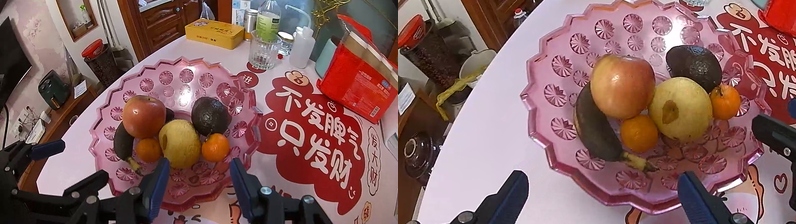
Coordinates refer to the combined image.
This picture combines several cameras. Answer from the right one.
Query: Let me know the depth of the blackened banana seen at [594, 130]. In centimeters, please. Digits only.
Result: 20
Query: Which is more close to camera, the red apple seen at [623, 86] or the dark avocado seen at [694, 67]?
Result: red apple
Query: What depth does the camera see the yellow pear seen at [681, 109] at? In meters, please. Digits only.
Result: 0.20
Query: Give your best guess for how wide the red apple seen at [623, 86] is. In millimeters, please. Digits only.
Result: 64
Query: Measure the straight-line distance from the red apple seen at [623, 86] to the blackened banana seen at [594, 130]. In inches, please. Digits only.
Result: 2
